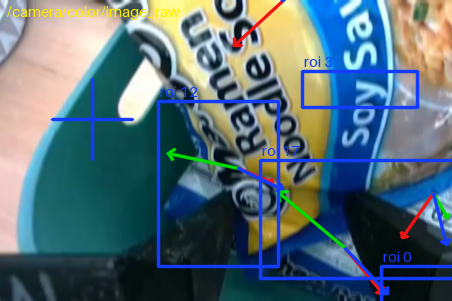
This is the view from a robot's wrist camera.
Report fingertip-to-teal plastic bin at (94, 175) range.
approximately 69 millimeters

